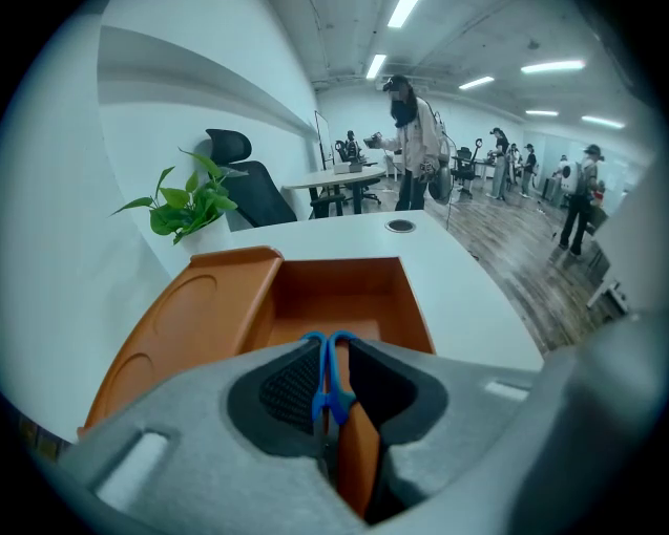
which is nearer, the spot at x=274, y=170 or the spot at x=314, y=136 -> the spot at x=274, y=170
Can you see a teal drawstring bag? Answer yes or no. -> no
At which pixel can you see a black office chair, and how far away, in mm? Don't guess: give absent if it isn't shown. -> x=246, y=188, 641 mm
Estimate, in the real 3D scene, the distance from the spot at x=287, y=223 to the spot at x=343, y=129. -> around 4406 mm
